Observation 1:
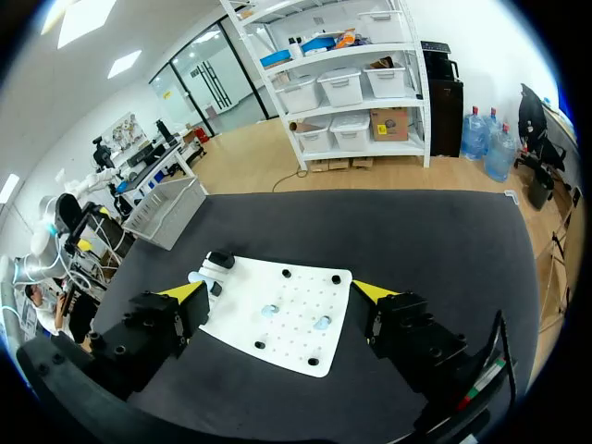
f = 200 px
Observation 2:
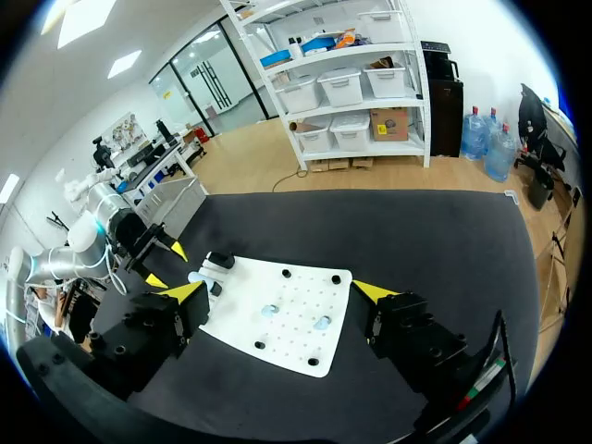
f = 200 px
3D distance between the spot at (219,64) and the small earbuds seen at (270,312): 4.01 m
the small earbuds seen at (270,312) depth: 0.25 m
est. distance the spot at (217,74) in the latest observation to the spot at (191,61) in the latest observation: 0.75 m
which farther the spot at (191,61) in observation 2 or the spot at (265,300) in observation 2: The spot at (191,61) in observation 2
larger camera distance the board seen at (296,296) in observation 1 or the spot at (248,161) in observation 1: The spot at (248,161) in observation 1
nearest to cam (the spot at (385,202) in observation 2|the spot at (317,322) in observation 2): The spot at (317,322) in observation 2
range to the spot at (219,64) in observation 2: 2.68 m
